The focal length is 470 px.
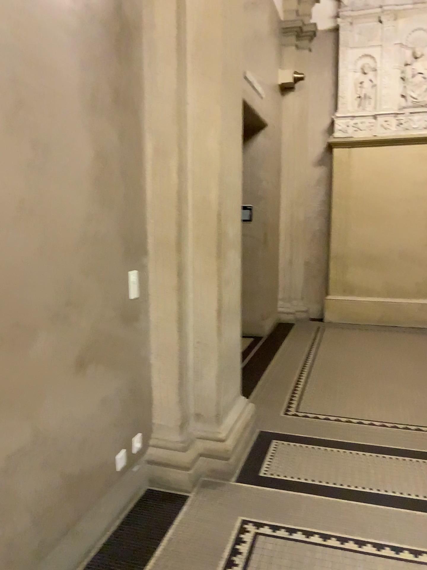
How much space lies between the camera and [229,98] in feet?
9.20

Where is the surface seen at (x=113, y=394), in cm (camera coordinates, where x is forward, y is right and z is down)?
(232, -49, 54)

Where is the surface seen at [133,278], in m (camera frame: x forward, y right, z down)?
(2.48, -0.42, -0.03)

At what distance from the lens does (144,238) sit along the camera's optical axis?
256 centimetres

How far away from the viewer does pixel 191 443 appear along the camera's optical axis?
2.77 meters

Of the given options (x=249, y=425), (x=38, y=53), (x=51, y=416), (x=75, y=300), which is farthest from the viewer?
(x=249, y=425)

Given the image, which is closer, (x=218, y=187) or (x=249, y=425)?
(x=218, y=187)

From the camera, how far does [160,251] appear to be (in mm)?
2586

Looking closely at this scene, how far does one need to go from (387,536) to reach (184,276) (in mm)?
1650

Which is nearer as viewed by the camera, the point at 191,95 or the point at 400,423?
the point at 191,95

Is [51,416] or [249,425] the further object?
[249,425]

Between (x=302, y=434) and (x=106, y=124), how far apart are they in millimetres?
2407

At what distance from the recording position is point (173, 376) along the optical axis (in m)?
2.72

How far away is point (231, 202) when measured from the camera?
2.94m

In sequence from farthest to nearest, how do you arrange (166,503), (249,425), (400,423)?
(400,423), (249,425), (166,503)

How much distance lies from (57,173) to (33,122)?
210 millimetres

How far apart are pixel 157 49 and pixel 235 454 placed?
2311 millimetres

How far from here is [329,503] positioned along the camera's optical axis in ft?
8.16

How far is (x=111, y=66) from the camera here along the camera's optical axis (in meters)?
2.18

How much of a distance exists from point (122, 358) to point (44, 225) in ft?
2.91

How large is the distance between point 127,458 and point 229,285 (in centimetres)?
118

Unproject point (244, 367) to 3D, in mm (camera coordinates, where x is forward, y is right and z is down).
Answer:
(4734, 302, 838)

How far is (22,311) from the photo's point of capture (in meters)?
1.66
